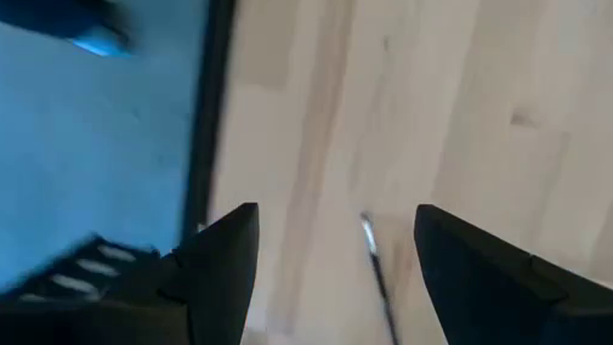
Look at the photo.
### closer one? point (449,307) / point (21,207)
Point (449,307)

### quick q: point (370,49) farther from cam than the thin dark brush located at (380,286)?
No

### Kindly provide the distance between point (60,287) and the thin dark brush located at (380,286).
Around 382 millimeters

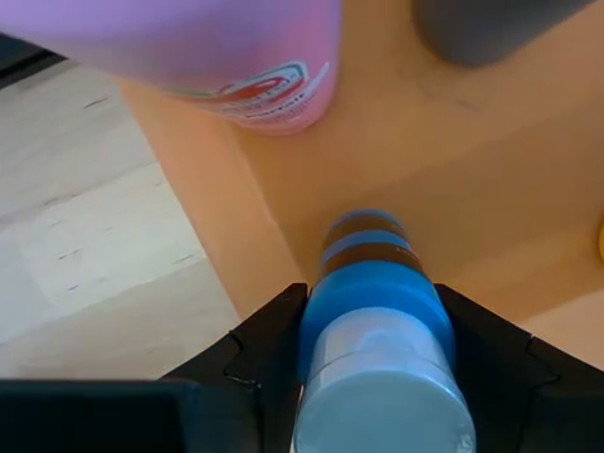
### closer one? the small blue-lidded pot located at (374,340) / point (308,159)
The small blue-lidded pot located at (374,340)

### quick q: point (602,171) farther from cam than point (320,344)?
Yes

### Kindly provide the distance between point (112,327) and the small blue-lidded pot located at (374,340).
Around 160 millimeters

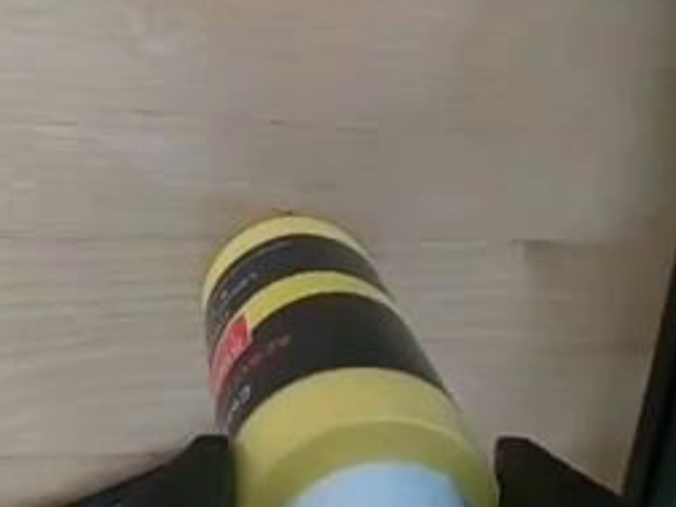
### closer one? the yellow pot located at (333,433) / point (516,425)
The yellow pot located at (333,433)

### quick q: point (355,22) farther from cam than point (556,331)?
No

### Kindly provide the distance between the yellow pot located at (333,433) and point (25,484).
Around 107 millimeters

